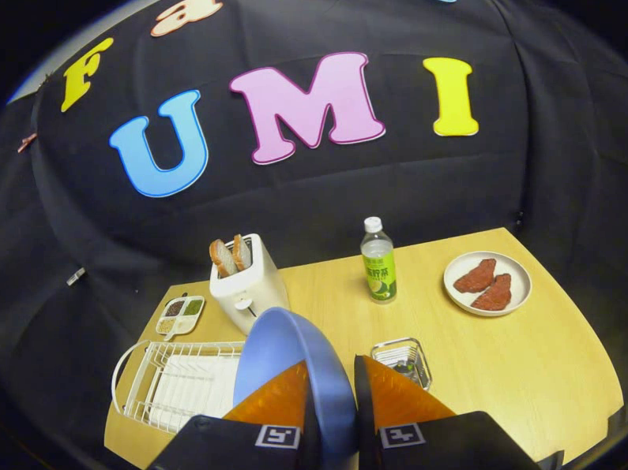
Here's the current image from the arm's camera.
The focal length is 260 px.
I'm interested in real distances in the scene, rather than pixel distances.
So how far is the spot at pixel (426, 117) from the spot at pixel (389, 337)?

61.9 cm

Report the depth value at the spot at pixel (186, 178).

63.4 cm

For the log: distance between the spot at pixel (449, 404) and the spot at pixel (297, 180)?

64.8 cm

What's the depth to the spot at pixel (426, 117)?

57.4 cm

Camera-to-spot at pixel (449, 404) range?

26.7 cm

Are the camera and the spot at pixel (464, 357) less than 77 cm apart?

Yes

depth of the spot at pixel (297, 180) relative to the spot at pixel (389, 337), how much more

22.7 cm

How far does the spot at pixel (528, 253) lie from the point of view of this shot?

49.7 cm

